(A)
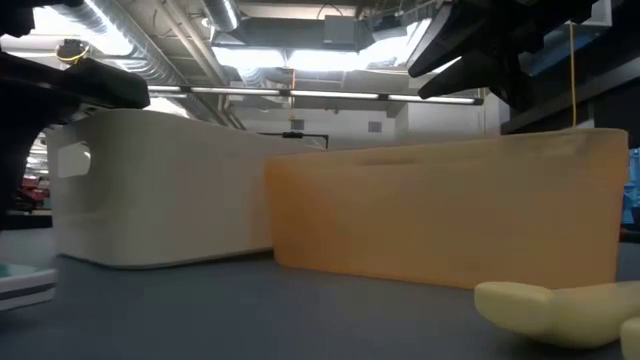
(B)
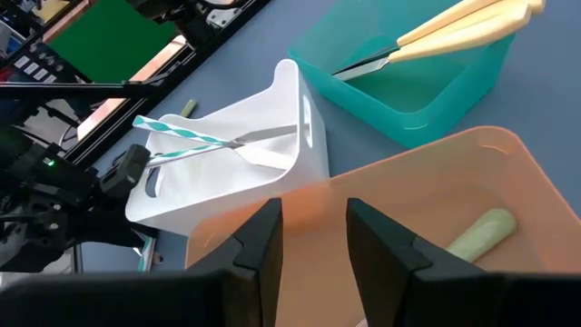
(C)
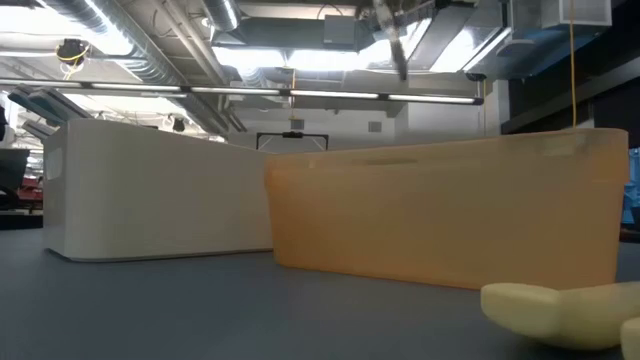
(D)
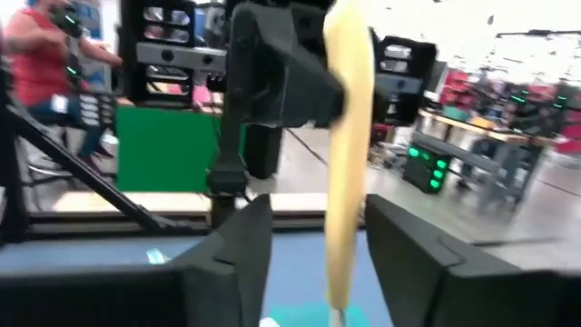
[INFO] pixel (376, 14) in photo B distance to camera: 34.4 cm
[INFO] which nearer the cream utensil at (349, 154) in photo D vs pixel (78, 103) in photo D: The cream utensil at (349, 154) in photo D
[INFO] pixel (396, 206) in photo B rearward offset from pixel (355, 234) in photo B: 16.9 cm
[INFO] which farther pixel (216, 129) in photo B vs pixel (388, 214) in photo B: Pixel (216, 129) in photo B
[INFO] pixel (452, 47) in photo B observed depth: 22.9 cm
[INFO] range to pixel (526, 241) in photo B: 20.3 cm
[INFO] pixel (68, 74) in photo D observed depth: 183.6 cm
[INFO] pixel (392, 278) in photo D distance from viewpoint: 8.3 cm
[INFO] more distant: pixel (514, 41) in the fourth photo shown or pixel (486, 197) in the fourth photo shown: Pixel (514, 41) in the fourth photo shown
